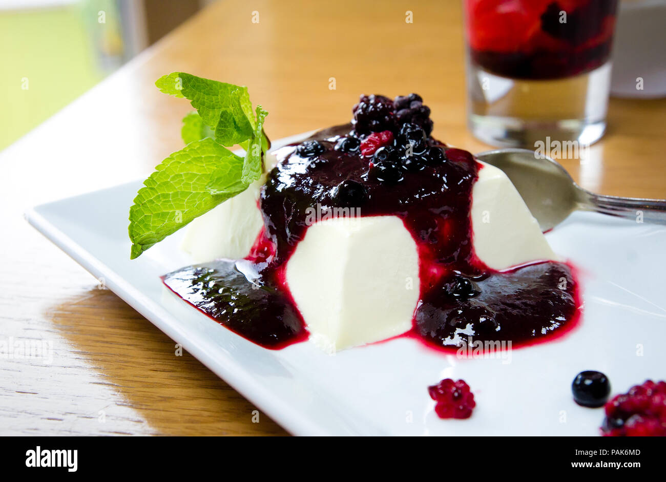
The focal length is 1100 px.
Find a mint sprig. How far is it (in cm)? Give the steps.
Location: (199, 159)
Opposite edges: (133, 257), (243, 87)
Span in pixels = √((243 − 133)² + (257 − 87)²) = 202 px
Physical span ≈ 5.1 cm
Distance = focal length × physical span ÷ span in pixels = 1100 × 5.1 ÷ 202 = 27.8 cm
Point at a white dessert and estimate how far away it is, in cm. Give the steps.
Location: (369, 257)
Opposite edges: (195, 260), (547, 244)
Span in pixels = √((547 − 195)² + (260 − 244)²) = 352 px
Physical span ≈ 8.6 cm
Distance = focal length × physical span ÷ span in pixels = 1100 × 8.6 ÷ 352 = 26.9 cm
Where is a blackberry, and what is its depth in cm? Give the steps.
Location: (413, 112)
Opposite edges: (395, 99), (432, 127)
Span in pixels = √((432 − 395)² + (127 − 99)²) = 46 px
Physical span ≈ 1.2 cm
Distance = focal length × physical span ÷ span in pixels = 1100 × 1.2 ÷ 46 = 28.7 cm
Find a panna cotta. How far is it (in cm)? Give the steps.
Location: (377, 244)
Opposite edges: (184, 241), (570, 271)
Span in pixels = √((570 − 184)² + (271 − 241)²) = 387 px
Physical span ≈ 9.6 cm
Distance = focal length × physical span ÷ span in pixels = 1100 × 9.6 ÷ 387 = 27.3 cm
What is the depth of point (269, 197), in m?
0.28
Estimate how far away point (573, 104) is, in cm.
36.5
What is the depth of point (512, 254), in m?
0.29
